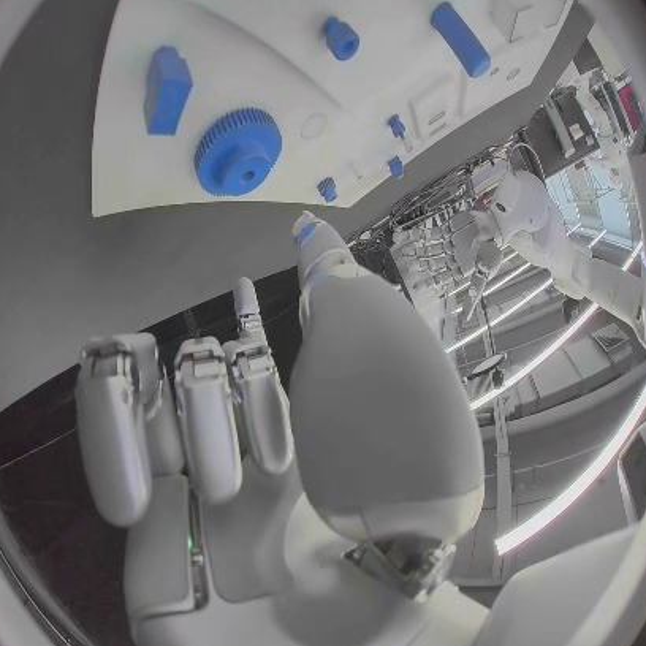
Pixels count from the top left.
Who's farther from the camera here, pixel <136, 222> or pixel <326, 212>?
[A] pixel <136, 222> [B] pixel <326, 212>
[B] pixel <326, 212>
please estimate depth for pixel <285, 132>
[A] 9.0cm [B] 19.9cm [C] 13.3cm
[C] 13.3cm
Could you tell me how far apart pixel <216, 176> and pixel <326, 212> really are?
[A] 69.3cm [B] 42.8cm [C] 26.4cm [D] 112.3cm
[C] 26.4cm
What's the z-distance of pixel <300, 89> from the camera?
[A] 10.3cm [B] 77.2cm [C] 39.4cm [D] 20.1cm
[A] 10.3cm
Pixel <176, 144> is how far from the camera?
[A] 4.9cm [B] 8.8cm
[B] 8.8cm
